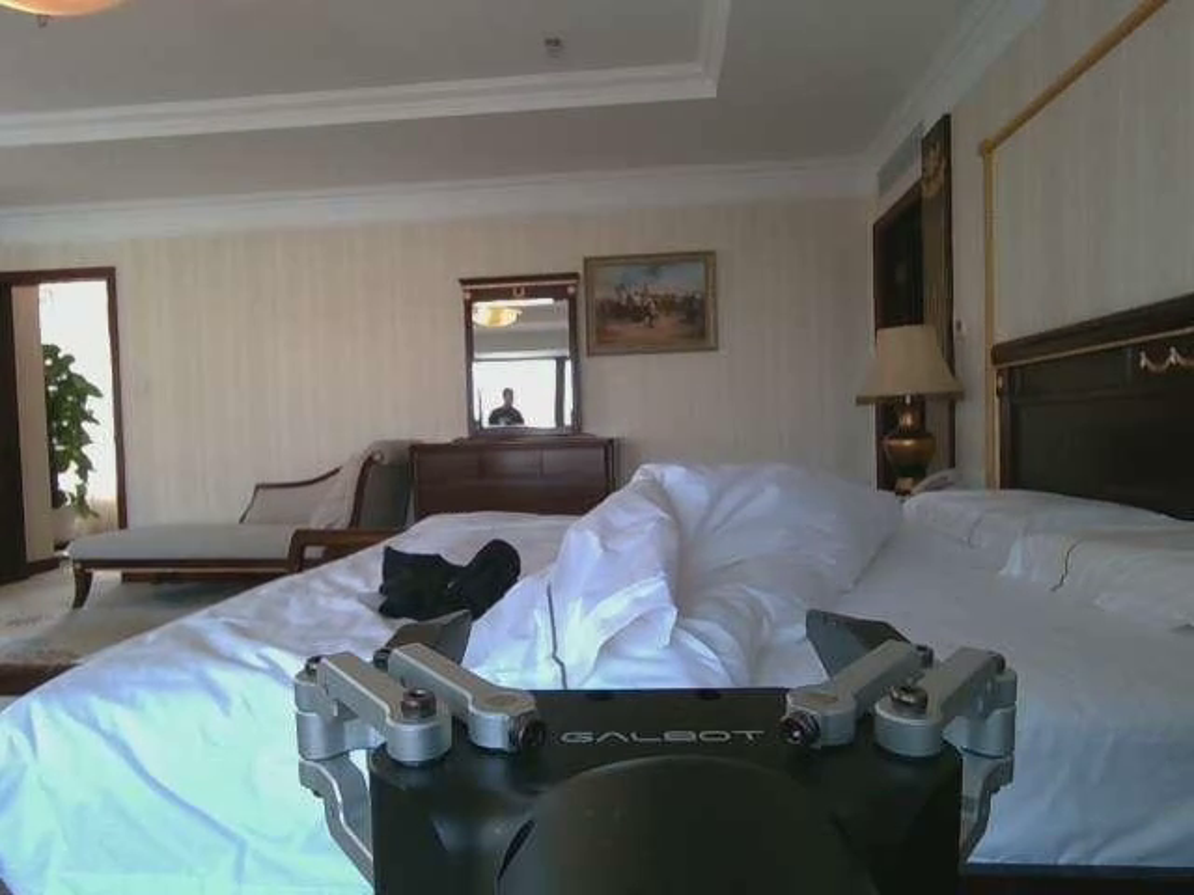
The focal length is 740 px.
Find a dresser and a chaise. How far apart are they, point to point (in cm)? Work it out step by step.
Dresser: pixel (553, 474), depth ≈ 408.5 cm
Chaise: pixel (338, 511), depth ≈ 403.4 cm
Difference in the image plane ≈ 119.5 cm
Depth difference = 408.5 − 403.4 = 5.1 cm
Total distance = √(difference in the image plane² + depth difference²) = √(119.5² + 5.1²) = 119.6 cm
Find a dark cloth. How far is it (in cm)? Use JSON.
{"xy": [424, 586], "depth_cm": 120.0}
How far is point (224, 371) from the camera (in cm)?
474.3
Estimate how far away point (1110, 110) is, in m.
2.05
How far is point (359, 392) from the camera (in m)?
4.67
